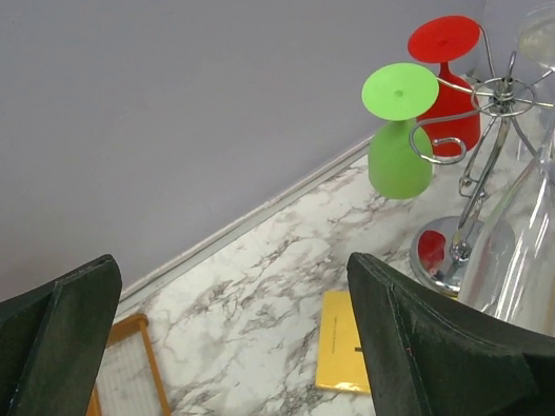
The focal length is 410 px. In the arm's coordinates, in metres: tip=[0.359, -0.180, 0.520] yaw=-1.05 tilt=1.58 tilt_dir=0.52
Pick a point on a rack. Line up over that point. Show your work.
Rack: at (502, 95)
Going straight down, the gripper lands: below the picture
Error right in the picture: about 0.222 m
Error up in the picture: about 0.261 m
Picture right, in the arm's axes = (cos(yaw), sin(yaw)) = (cos(-1.05), sin(-1.05)) = (0.498, -0.867)
Picture up, in the arm's axes = (-sin(yaw), cos(yaw)) = (0.867, 0.498)
Move = error right * picture right + error up * picture up = 0.222 * (0.498, -0.867) + 0.261 * (0.867, 0.498) = (0.337, -0.062) m
New position = tip + move = (0.359, -0.180) + (0.337, -0.062) = (0.696, -0.242) m
Length of the move = sqrt(0.337^2 + (-0.062)^2) = 0.343 m
Lined up before the move (within 0.02 m)? 0.343 >= 0.02, so no
